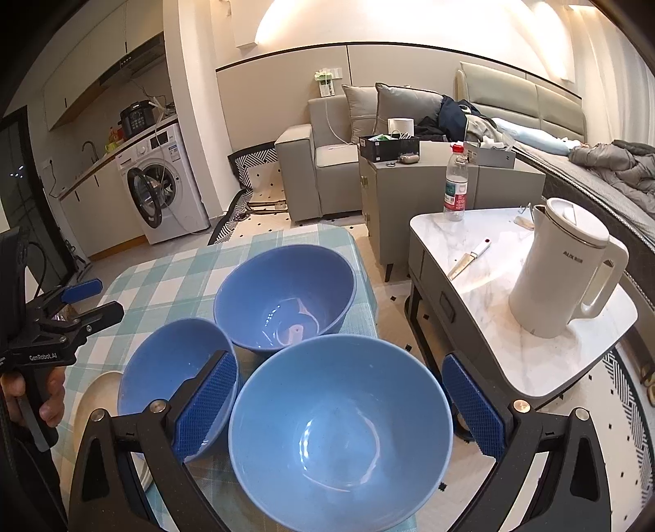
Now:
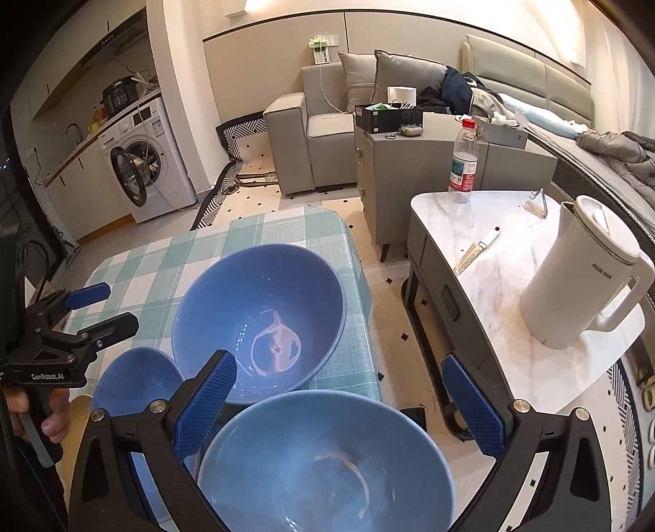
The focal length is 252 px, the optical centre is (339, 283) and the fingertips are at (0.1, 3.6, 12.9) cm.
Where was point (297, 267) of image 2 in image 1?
[316, 263]
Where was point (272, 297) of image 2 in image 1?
[294, 291]
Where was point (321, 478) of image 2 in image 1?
[334, 427]
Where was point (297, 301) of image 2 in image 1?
[314, 292]
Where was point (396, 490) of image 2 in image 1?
[404, 440]
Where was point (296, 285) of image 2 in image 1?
[316, 277]
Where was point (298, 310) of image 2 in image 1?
[315, 300]
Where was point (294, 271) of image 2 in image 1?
[314, 268]
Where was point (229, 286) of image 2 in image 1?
[256, 282]
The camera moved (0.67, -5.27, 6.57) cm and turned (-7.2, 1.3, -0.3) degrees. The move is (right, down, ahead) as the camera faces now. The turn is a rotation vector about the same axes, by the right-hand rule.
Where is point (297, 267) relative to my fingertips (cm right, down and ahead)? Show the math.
In image 1: (316, 263)
Lens distortion: small
Without the rotation = (316, 263) rotated by (7.2, -1.3, 0.3) degrees = (310, 230)
Parallax in y = 230 − 267 = -37 px
Pixels from centre = 230 − 283 = -53 px
Depth = (focal length × move down − pixels from centre × move ahead) / parallax = (252 × (-5.27) − (-53) × 6.57) / (-37) = (-1328.04 − (-348.21)) / (-37) = -979.83 / (-37) = 26.5 cm
Right of the camera = (x − centre x) × depth / focal length = (297 − 339) × 26.5 / 252 = -4.4 cm
Down from the camera = (y − centre y) × depth / focal length = (267 − 283) × 26.5 / 252 = -1.7 cm
Offset = (right, down, depth) − fingertips = (-4.4, -1.7, 26.5) − (0.1, 3.6, 12.9) = (-4.5, -5.3, 13.6) cm
Between the fingers? no
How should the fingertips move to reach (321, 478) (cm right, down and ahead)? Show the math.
In image 1: (334, 427)
Lens distortion: too large to triangulate
Depth ≈ 16.4 cm
Right of the camera ≈ -1.5 cm
Down from the camera ≈ 16.5 cm
Offset = (right, down, depth) − fingertips = (-1.5, 16.5, 16.4) − (0.1, 3.6, 12.9) = (-1.6, 12.9, 3.5) cm
Between the fingers? no
